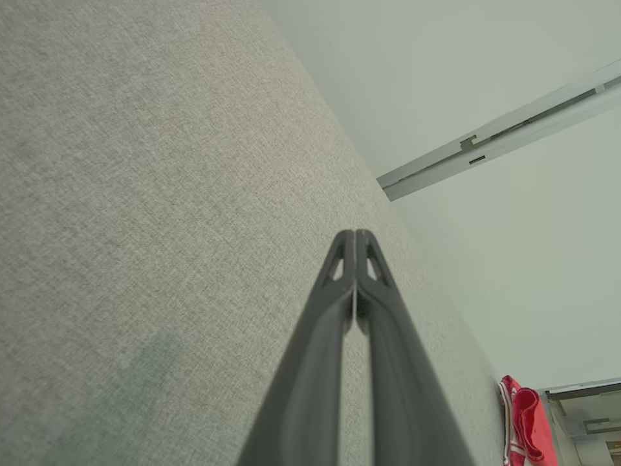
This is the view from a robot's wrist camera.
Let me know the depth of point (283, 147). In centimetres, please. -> approx. 27.4 cm
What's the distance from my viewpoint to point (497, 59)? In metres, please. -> approx. 0.541 m
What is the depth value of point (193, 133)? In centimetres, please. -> approx. 20.5 cm
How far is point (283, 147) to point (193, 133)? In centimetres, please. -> approx. 8.7 cm
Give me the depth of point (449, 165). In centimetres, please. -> approx. 69.0 cm
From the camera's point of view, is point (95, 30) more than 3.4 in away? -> yep
